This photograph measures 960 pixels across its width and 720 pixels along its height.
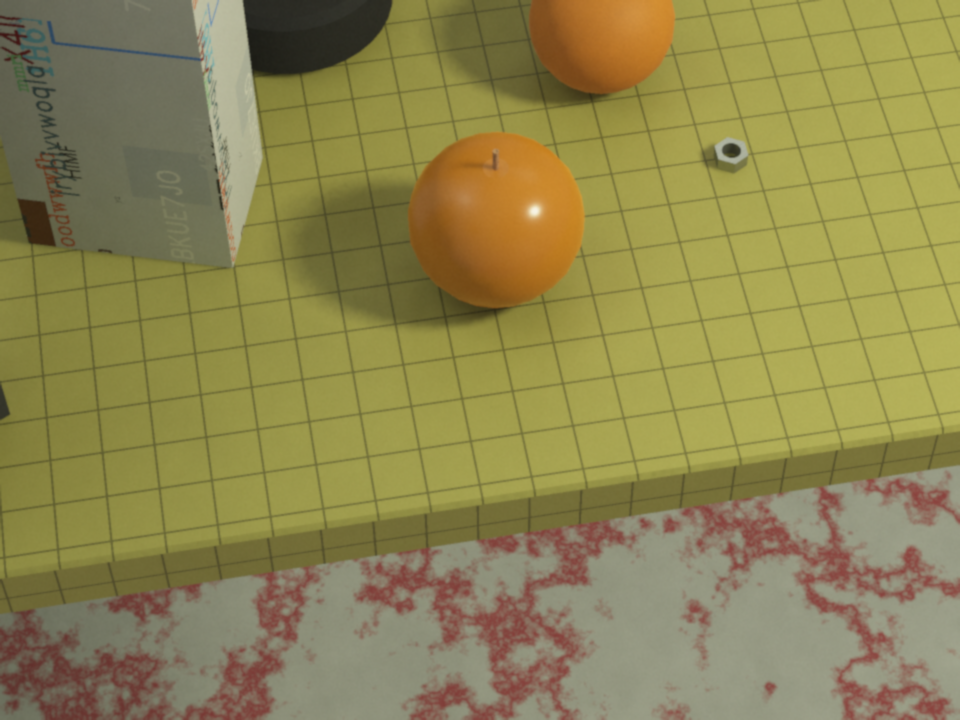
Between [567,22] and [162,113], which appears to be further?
[567,22]

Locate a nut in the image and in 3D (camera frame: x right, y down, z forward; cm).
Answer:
[733,149], at (10.7, -8.9, 102.1)

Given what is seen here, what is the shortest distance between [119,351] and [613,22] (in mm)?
244

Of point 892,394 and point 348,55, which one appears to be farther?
point 348,55

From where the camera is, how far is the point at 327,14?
3.365ft

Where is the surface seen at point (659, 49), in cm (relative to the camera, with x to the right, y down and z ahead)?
(7.5, -13.0, 101.4)

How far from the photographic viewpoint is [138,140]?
931 mm

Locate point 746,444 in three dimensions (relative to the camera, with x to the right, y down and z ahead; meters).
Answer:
(0.104, 0.033, 0.939)

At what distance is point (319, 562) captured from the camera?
3.088 ft

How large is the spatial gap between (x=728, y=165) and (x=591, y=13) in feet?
0.282

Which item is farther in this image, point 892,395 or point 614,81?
point 614,81

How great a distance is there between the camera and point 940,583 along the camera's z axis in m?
1.875

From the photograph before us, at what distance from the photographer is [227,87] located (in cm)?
93.7

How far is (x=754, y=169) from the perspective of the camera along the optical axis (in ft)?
3.341

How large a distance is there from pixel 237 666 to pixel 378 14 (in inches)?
35.01

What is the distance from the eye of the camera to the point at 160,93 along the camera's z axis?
2.971 feet

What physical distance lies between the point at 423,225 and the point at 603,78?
4.76 inches

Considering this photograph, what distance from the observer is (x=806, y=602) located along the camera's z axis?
1.867 meters
